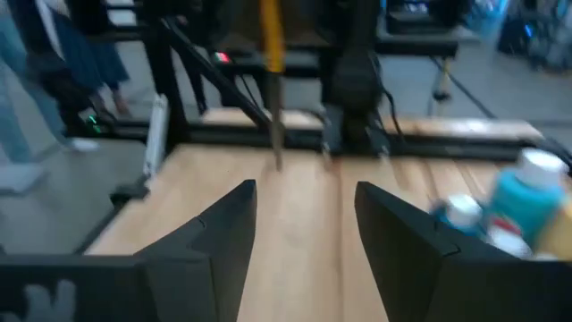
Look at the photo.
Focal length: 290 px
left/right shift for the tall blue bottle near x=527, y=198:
20.1 centimeters right
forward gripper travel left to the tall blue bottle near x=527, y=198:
12.6 centimeters
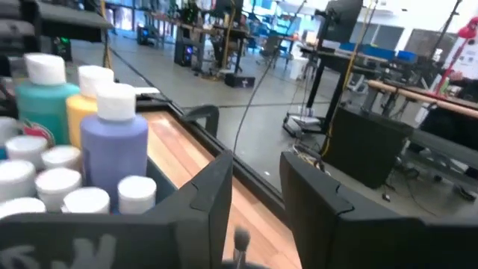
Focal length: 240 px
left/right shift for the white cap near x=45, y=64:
17.7 centimeters left
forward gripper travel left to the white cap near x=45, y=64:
12.1 centimeters
